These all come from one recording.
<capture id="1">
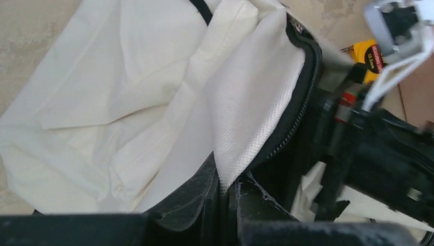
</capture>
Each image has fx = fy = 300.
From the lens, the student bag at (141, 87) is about 13.3 inches away.
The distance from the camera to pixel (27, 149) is 13.8 inches.
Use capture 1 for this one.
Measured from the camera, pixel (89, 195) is 13.5 inches away.
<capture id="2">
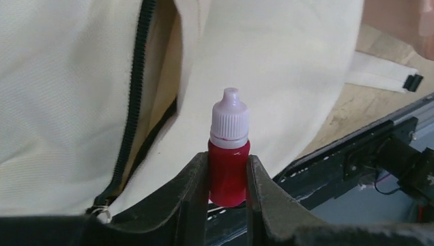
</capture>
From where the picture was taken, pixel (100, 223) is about 1.4 inches away.
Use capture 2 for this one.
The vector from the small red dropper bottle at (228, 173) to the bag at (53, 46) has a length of 3.3 inches.
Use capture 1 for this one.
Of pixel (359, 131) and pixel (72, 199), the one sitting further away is pixel (72, 199).
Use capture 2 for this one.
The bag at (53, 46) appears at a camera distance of 4.4 inches.
